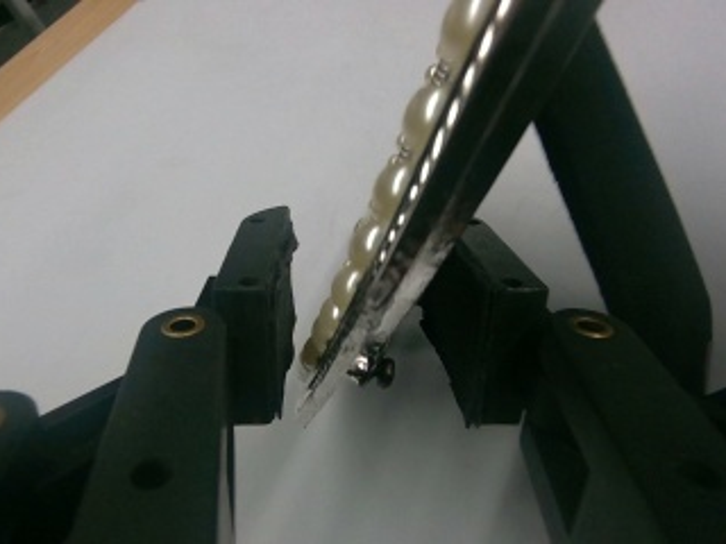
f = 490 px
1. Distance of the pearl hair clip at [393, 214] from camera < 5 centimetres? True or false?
false
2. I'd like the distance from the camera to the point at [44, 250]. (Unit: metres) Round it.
0.22 metres
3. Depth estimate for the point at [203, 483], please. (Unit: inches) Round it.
2 inches
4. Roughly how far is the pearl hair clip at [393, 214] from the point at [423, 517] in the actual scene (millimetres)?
107 millimetres
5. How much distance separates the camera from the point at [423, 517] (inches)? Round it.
6 inches
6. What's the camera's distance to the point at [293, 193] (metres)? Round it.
0.22 metres
